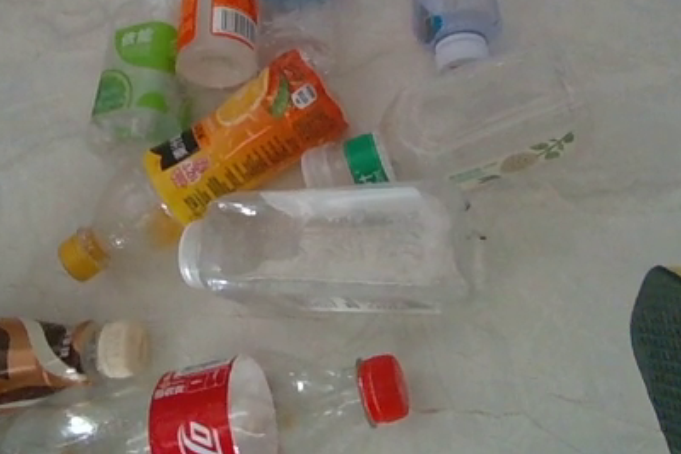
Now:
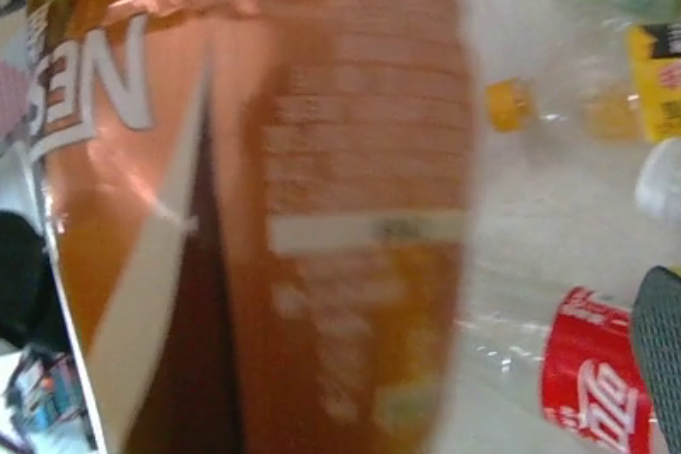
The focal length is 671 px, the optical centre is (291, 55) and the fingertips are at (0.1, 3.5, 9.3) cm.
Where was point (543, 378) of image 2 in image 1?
out of view
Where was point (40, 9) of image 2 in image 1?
out of view
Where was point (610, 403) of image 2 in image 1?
[205, 451]
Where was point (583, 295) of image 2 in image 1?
[169, 376]
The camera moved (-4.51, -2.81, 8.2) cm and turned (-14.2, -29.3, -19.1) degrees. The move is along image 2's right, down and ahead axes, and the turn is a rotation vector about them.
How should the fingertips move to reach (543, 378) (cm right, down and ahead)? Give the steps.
In image 1: out of view, so can't triangulate
Depth ≈ 28.6 cm
Right of the camera ≈ 10.9 cm
Down from the camera ≈ 13.9 cm
From the fingertips = (right, down, depth) - fingertips = (10.9, 13.9, 28.6) - (0.1, 3.5, 9.3) = (10.8, 10.4, 19.3) cm
Between the fingers? no
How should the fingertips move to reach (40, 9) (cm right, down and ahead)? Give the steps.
In image 1: out of view, so can't triangulate
Depth ≈ 8.6 cm
Right of the camera = (x - centre x) · depth / focal length = (40 - 291) · 8.6 / 671 = -3.2 cm
Down from the camera = (y - centre y) · depth / focal length = (9 - 55) · 8.6 / 671 = -0.6 cm
From the fingertips = (right, down, depth) - fingertips = (-3.2, -0.6, 8.6) - (0.1, 3.5, 9.3) = (-3.3, -4.1, -0.7) cm
Between the fingers? no
